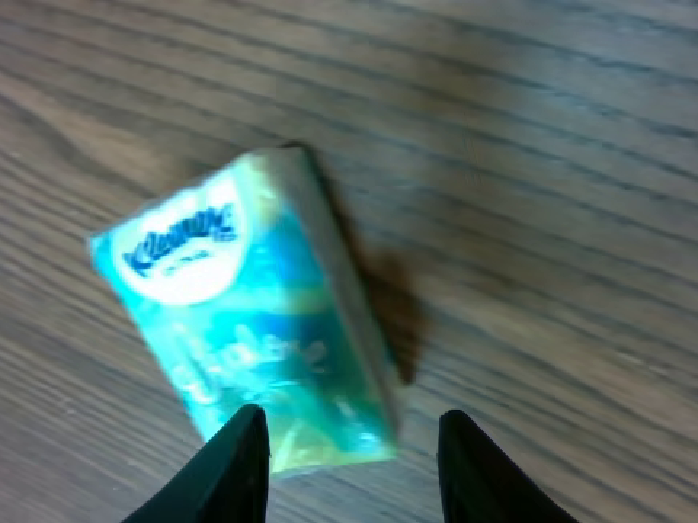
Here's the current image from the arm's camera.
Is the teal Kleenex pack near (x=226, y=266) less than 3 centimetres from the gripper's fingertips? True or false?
false
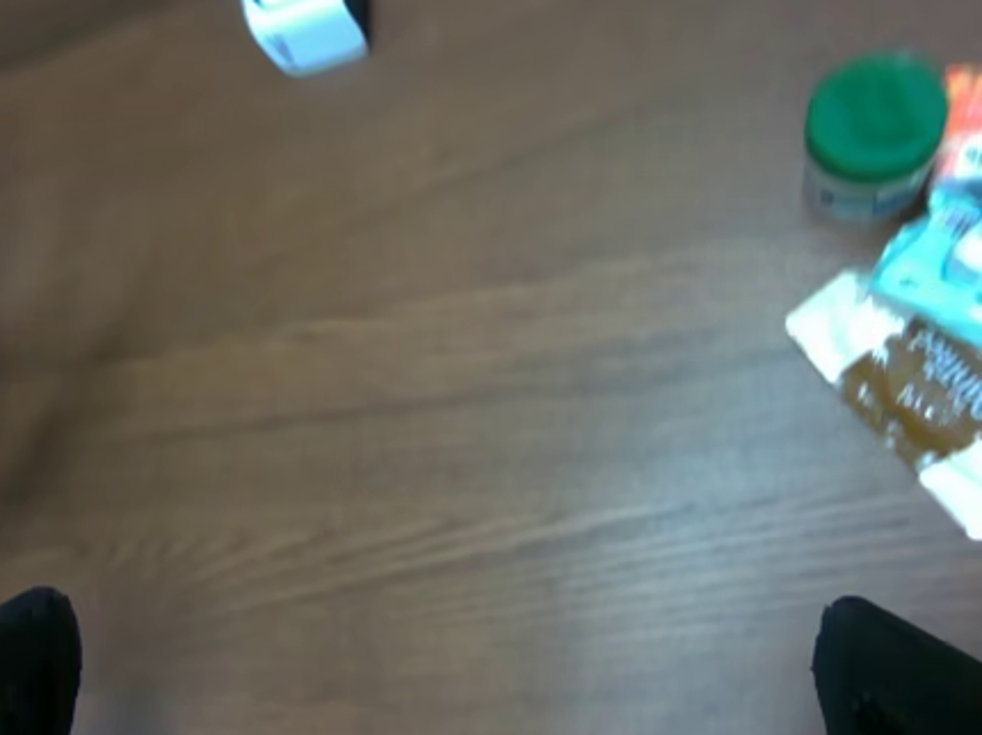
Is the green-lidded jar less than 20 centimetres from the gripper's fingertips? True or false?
false
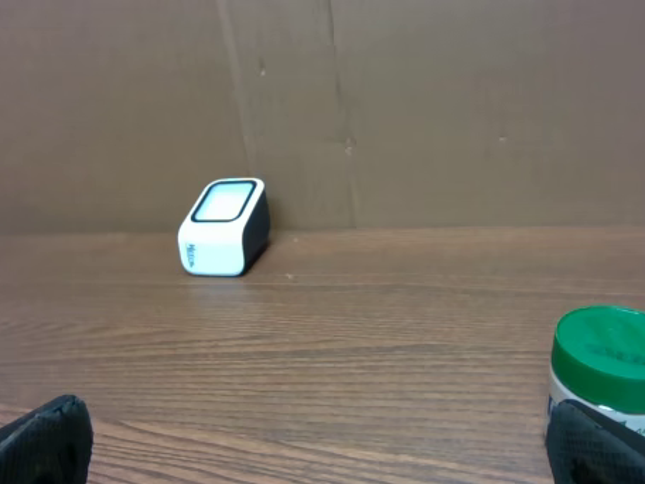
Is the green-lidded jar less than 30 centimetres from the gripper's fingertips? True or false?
true
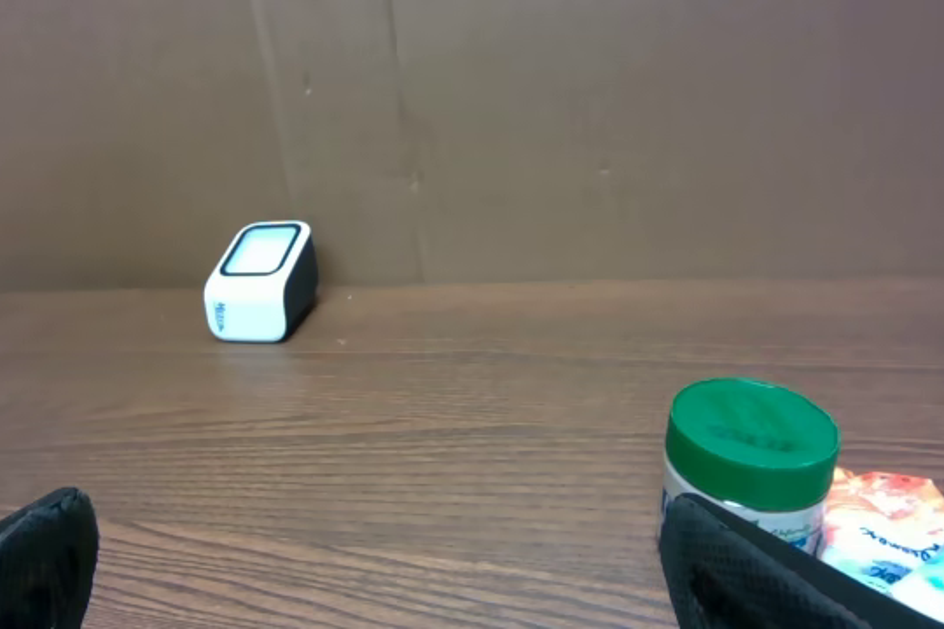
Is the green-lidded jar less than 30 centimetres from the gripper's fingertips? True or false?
true
